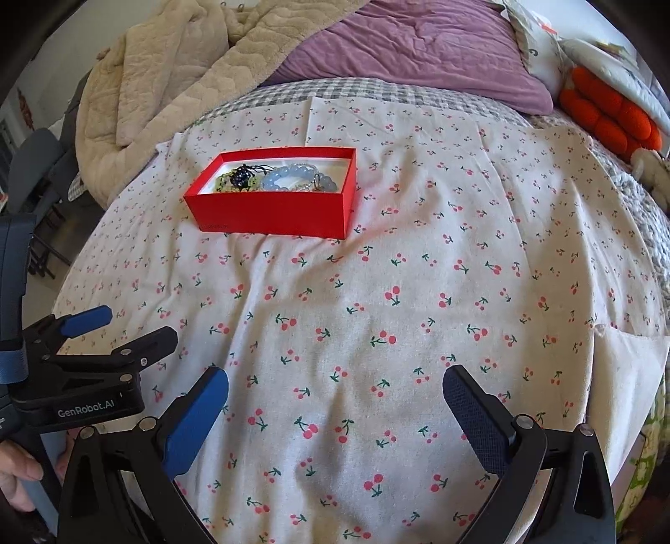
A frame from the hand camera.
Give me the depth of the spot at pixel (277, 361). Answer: approx. 19.4 centimeters
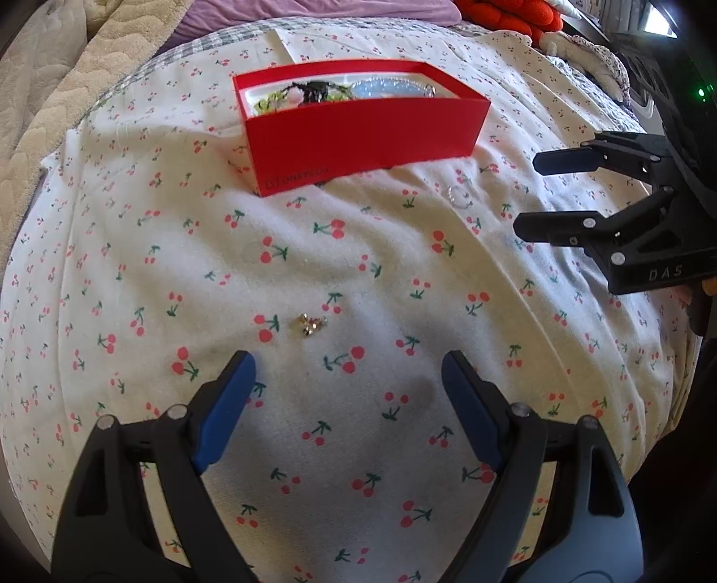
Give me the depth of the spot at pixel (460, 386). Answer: approx. 9.1 centimeters
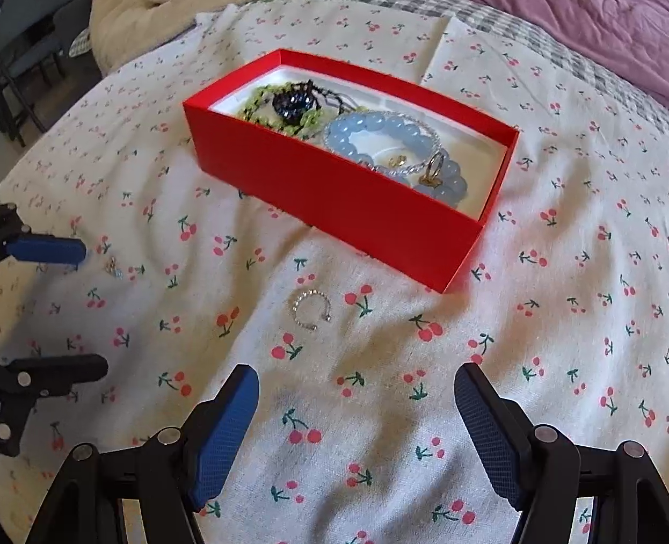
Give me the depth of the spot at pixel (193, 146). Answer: approx. 21.1 centimeters
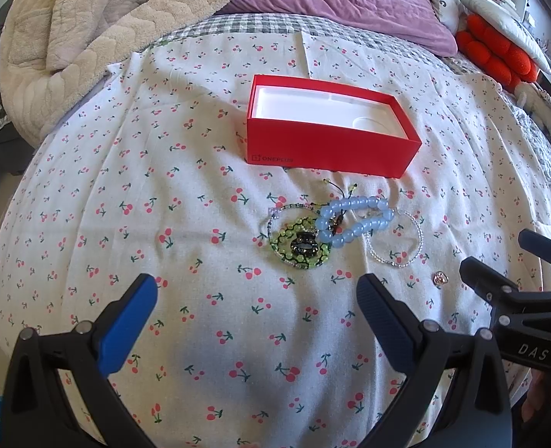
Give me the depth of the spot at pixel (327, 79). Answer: approx. 32.1 centimeters
